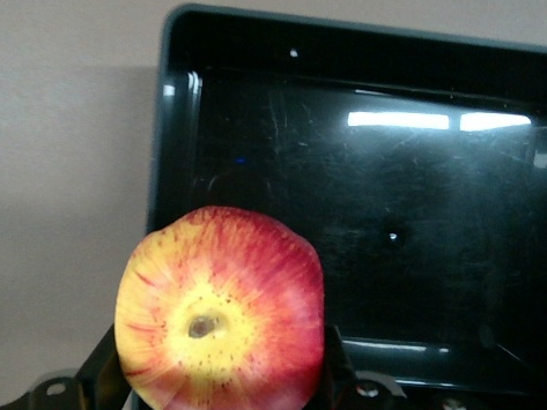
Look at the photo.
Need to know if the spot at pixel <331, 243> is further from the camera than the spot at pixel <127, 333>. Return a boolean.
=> true
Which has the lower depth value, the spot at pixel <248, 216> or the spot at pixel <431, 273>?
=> spot at pixel <248, 216>
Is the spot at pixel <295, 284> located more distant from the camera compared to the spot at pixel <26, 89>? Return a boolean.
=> false
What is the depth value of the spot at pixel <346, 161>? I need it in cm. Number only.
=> 32.1
